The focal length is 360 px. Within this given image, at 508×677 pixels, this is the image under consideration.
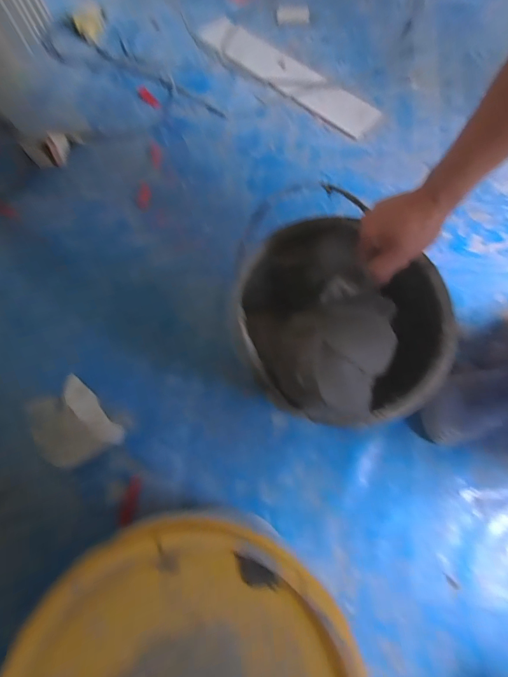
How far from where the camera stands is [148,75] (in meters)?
0.98

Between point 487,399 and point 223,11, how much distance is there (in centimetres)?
125.3

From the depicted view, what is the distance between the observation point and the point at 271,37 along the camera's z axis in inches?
39.71

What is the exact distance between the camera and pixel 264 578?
0.32m

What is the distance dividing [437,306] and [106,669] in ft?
1.78

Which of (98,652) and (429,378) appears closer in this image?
(98,652)

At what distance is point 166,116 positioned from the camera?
3.033ft

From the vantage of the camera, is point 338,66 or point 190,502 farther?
point 338,66

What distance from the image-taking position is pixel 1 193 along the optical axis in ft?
2.73

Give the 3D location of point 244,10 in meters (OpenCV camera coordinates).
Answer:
(-0.029, -0.972, 1.056)

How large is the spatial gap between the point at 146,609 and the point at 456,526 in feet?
1.85

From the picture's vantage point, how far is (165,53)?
100.7 centimetres

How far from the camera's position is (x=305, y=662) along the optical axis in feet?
1.00

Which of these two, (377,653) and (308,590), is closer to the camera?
(308,590)

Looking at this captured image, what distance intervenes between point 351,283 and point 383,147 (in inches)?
23.79

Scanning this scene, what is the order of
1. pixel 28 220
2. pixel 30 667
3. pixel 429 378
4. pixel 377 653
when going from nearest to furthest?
pixel 30 667 < pixel 429 378 < pixel 377 653 < pixel 28 220

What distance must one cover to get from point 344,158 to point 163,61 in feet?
1.92

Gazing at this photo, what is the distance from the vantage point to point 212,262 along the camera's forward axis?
0.79m

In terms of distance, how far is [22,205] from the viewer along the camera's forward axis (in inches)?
33.04

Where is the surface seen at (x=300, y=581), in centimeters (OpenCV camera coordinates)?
(4.2, 21.9, 32.1)

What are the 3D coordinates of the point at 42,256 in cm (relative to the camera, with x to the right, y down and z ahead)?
(-45.8, -17.7, 77.1)

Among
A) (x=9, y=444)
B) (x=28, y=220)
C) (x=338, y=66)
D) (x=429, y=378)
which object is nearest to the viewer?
(x=429, y=378)

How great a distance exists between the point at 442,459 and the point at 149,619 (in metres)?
0.57
